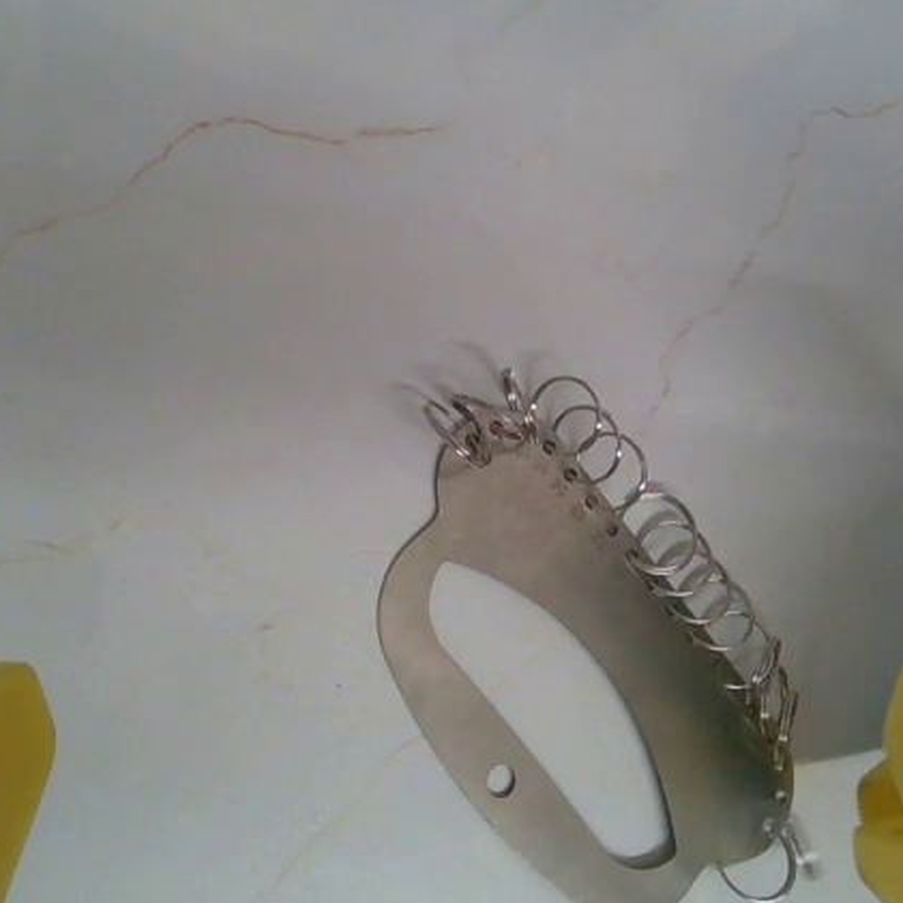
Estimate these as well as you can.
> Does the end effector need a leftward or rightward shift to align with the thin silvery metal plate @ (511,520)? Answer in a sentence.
To reach the thin silvery metal plate @ (511,520), the hand has to go right.
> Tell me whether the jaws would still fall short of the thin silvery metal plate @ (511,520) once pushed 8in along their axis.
No
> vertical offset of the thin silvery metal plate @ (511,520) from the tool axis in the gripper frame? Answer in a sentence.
The up/down move of the end effector in its own frame that lines it up with the thin silvery metal plate @ (511,520) is 2.4in down.
